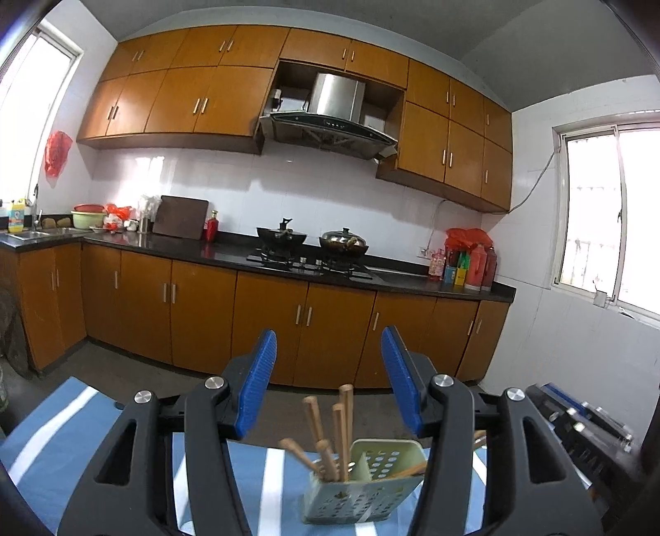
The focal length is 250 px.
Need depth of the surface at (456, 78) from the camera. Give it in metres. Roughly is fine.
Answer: 1.48 metres
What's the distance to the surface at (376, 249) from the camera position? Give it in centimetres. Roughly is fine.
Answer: 198 centimetres
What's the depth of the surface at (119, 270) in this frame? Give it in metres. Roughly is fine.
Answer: 1.13 metres
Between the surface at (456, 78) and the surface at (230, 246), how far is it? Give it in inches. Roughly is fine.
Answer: 88 inches
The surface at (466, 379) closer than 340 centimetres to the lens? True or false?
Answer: true
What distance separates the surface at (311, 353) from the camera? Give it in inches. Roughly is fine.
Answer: 56 inches
